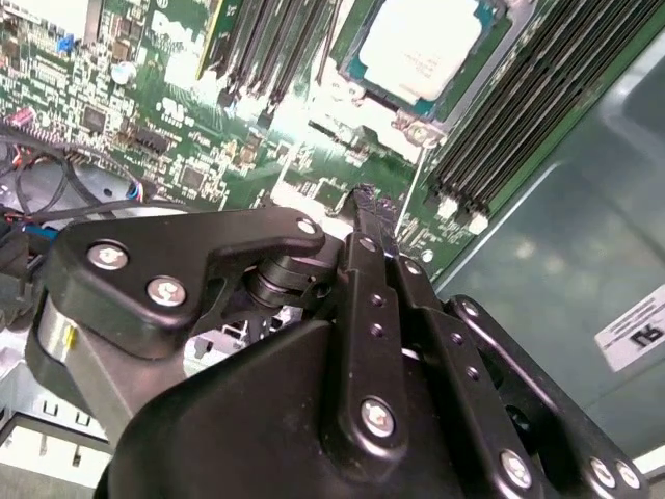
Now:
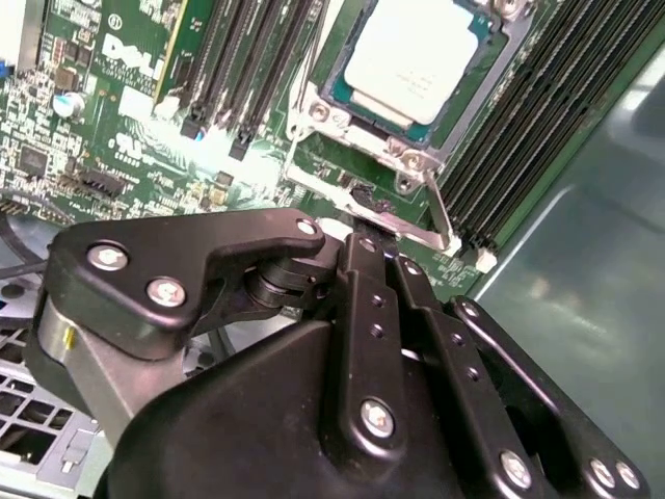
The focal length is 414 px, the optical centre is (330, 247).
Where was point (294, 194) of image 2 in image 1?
[314, 156]
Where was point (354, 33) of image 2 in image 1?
[370, 16]
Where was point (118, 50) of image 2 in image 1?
[165, 26]
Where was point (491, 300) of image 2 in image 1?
[483, 260]
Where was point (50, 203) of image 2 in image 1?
[108, 155]
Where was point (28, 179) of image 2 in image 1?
[90, 134]
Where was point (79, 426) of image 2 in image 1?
hidden
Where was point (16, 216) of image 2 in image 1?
[80, 165]
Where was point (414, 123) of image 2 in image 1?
[420, 99]
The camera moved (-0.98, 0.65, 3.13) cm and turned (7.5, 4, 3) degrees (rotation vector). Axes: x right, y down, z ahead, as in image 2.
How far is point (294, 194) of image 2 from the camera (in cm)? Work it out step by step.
In image 1: (314, 156)
Lens distortion: small
With the camera's turn undone = (314, 156) rotated by (-7.5, -4, -3) degrees = (282, 213)
Disparity in y = 213 - 194 = 19 px
Pixels from centre = 213 - 247 = -34 px
Depth = (focal length * move down - pixels from centre * move ahead) / disparity = (414 * 0.65 - (-34) * 3.13) / 19 = (269.1 - (-106.42)) / 19 = 375.52 / 19 = 19.8 cm
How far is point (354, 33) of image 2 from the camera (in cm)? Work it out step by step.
In image 1: (370, 16)
Lens distortion: small
With the camera's turn undone = (370, 16) rotated by (-7.5, -4, -3) degrees = (329, 82)
Disparity in y = 82 - 33 = 49 px
Pixels from centre = 82 - 247 = -165 px
Depth = (focal length * move down - pixels from centre * move ahead) / disparity = (414 * 0.65 - (-165) * 3.13) / 49 = (269.1 - (-516.45)) / 49 = 785.55 / 49 = 16.0 cm
